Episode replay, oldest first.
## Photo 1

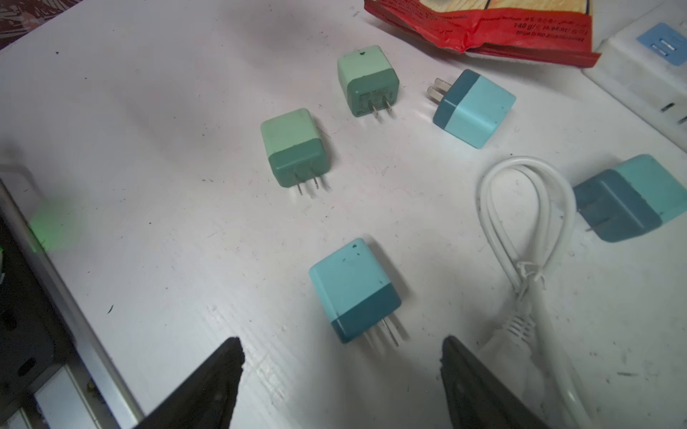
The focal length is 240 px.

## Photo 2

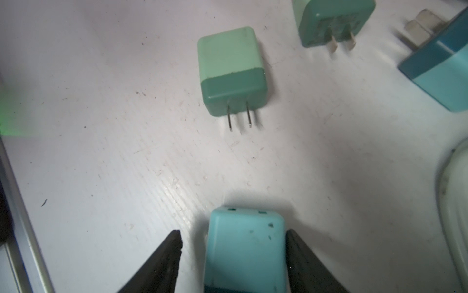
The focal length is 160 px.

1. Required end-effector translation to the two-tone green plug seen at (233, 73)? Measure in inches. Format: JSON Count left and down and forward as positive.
{"left_in": -0.1, "down_in": -3.1, "forward_in": 1.8}
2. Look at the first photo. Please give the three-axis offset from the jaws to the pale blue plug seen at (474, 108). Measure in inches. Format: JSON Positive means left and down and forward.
{"left_in": -3.9, "down_in": -2.8, "forward_in": 5.0}
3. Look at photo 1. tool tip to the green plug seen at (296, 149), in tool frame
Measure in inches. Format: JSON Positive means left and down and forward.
{"left_in": 1.2, "down_in": -1.8, "forward_in": 4.3}
